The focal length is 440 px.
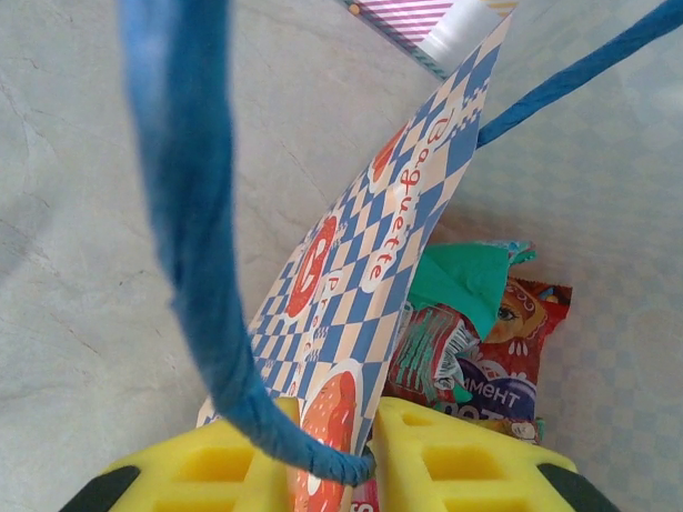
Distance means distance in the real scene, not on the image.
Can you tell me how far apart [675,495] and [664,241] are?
0.434 ft

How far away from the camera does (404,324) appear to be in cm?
24.2

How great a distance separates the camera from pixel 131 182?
0.326 metres

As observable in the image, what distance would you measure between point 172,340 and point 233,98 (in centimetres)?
21.0

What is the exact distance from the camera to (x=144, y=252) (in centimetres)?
31.8

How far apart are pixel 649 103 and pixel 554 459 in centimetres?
15.6

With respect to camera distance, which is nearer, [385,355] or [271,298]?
[385,355]

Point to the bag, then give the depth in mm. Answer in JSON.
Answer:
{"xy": [361, 277], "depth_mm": 127}

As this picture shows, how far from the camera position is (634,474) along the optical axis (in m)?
0.248

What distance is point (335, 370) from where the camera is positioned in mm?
113

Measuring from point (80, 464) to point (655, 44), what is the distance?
1.188ft

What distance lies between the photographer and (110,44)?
1.121ft

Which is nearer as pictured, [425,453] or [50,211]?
[425,453]

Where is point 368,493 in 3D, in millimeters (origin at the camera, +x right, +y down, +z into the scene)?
(12, 111, 203)

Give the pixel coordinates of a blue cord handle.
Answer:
(186, 211)

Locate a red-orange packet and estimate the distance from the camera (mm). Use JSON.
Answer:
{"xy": [523, 321], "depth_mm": 274}

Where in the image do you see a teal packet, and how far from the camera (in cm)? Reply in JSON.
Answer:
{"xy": [462, 279], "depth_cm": 24.3}

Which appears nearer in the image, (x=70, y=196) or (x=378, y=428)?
(x=378, y=428)

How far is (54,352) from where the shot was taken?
281 millimetres

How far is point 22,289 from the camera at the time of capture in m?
0.282

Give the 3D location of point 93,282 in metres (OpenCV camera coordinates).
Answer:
(-0.173, 0.019, 0.300)
